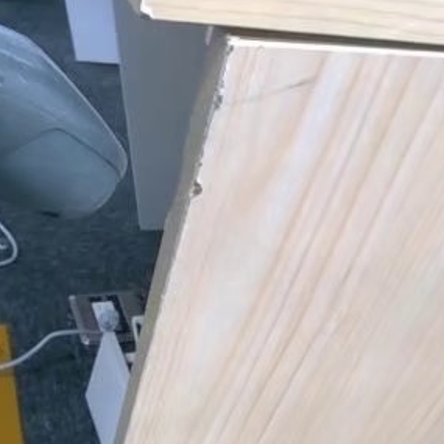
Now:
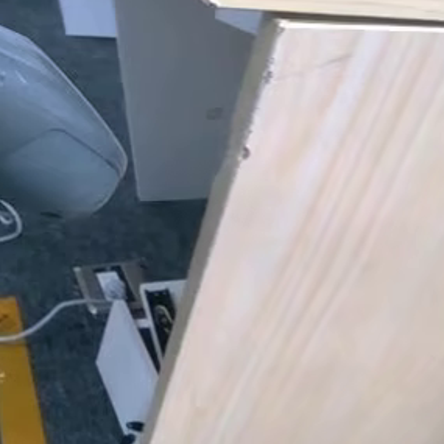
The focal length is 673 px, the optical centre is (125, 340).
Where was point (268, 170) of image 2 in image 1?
[226, 206]
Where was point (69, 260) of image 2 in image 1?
[64, 289]
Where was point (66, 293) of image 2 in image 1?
[59, 323]
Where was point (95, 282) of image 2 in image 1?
[90, 312]
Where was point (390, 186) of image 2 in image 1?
[369, 228]
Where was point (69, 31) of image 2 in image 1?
[78, 57]
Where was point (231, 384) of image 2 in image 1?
[198, 438]
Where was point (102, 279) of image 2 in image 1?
[97, 309]
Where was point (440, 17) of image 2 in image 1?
[420, 39]
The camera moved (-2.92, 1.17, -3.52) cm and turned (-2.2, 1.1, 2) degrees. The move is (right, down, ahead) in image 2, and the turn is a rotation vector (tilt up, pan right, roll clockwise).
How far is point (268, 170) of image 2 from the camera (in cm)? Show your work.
Same point in image 1: (226, 206)
Lens distortion: small
Corrected for the turn = (226, 206) rotated by (2.2, -1.1, -2) degrees = (208, 176)
Parallax in x = 208 − 268 = -60 px
Pixels from centre = 208 − 125 = 83 px
Depth = (focal length × move right − pixels from centre × move ahead) ÷ parallax = (673 × (-2.92) − 83 × (-3.52)) ÷ (-60) = (-1965.16 − (-292.16)) ÷ (-60) = -1673 ÷ (-60) = 27.9 cm
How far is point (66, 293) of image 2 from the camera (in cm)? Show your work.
Same point in image 1: (59, 323)
Lens distortion: small
Corrected for the turn = (59, 323) rotated by (2.2, -1.1, -2) degrees = (45, 300)
Parallax in x = 45 − 66 = -21 px
Pixels from centre = 45 − 125 = -80 px
Depth = (focal length × move right − pixels from centre × move ahead) ÷ parallax = (673 × (-2.92) − (-80) × (-3.52)) ÷ (-21) = (-1965.16 − 281.6) ÷ (-21) = -2246.76 ÷ (-21) = 107.0 cm
